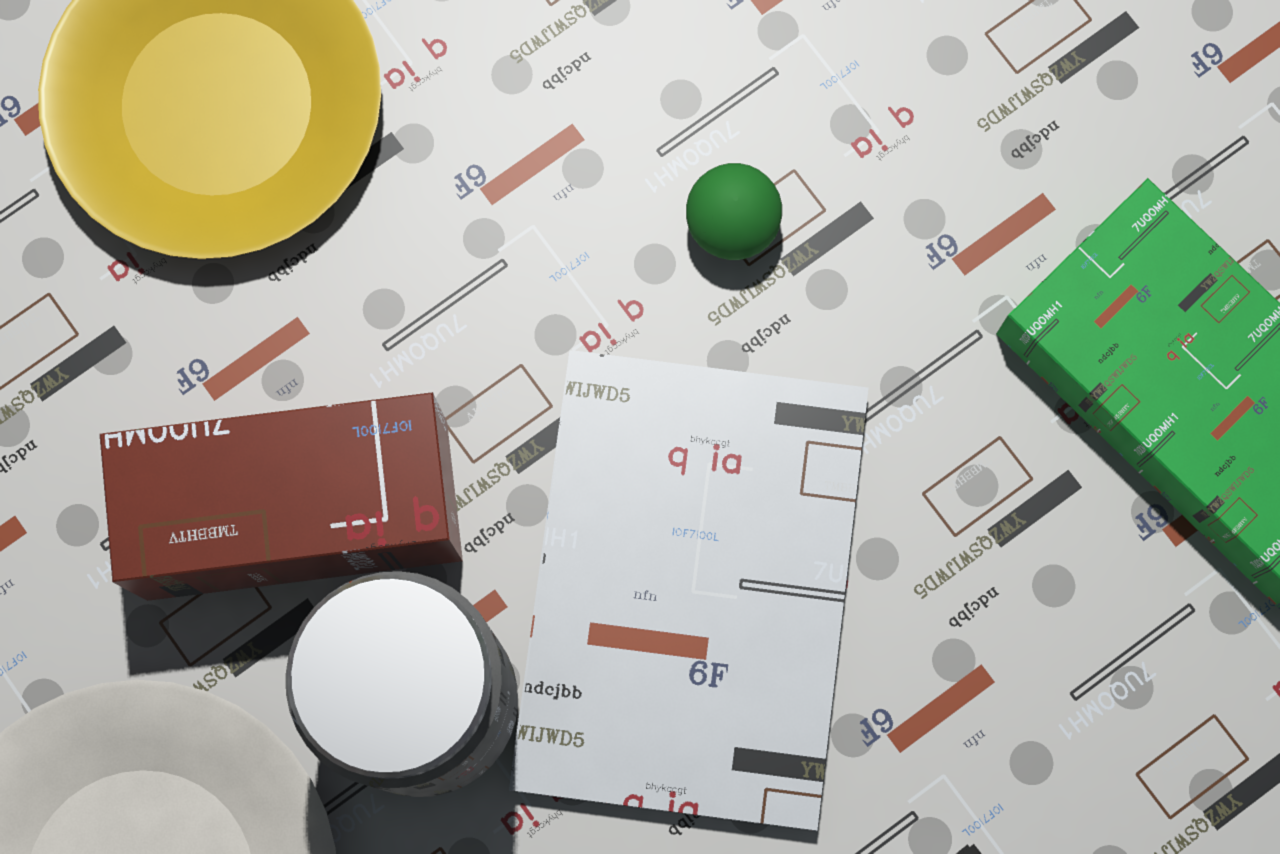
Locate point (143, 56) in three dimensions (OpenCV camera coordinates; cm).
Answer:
(-22.6, -16.8, 111.2)

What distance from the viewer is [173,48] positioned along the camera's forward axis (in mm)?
1112

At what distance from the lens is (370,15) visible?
111.9 centimetres

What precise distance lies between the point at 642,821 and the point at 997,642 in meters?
0.173

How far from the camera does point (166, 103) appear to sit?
1.108 meters

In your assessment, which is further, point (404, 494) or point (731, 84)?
point (731, 84)

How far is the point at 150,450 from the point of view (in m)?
1.011

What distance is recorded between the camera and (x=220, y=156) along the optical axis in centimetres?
110.3

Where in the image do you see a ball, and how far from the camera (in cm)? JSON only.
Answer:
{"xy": [734, 211], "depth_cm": 105.8}

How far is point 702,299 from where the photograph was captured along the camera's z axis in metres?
1.094

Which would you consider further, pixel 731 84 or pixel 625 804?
pixel 731 84

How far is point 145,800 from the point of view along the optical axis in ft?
3.452

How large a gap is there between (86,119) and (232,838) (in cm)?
32.7

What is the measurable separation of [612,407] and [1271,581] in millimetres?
293

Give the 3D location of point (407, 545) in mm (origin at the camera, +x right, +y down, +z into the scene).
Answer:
(-95, 49, 1004)

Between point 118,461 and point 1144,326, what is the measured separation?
438 mm

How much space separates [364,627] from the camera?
3.044 ft

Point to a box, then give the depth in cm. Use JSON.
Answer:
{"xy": [280, 497], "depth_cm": 100.7}
